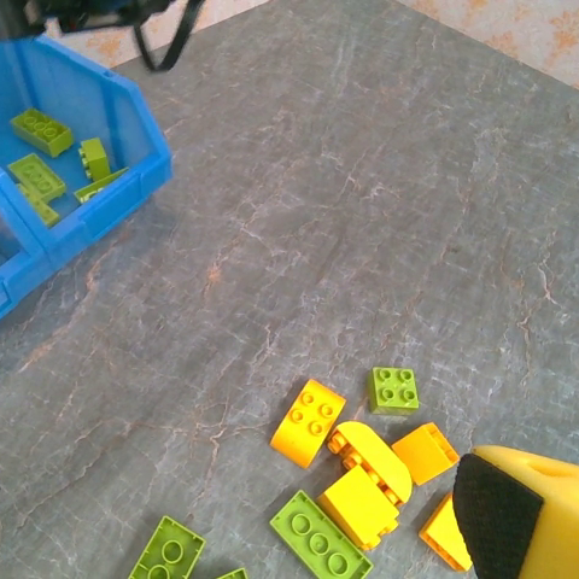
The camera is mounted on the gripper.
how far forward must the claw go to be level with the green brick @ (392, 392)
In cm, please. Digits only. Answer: 22.2
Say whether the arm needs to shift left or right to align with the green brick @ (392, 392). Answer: right
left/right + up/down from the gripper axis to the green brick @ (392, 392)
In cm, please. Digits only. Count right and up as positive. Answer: [12.6, -15.4]
